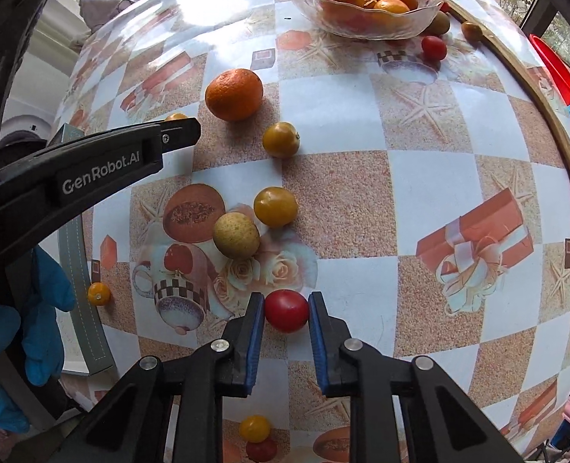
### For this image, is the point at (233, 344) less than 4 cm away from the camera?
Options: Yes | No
No

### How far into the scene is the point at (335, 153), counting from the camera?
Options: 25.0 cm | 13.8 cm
13.8 cm

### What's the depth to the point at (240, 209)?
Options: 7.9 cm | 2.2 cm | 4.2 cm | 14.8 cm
14.8 cm

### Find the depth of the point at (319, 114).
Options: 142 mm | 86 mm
142 mm

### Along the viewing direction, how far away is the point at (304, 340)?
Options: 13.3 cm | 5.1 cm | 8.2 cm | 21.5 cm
13.3 cm

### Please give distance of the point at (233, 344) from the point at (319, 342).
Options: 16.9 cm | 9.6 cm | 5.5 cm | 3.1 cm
3.1 cm

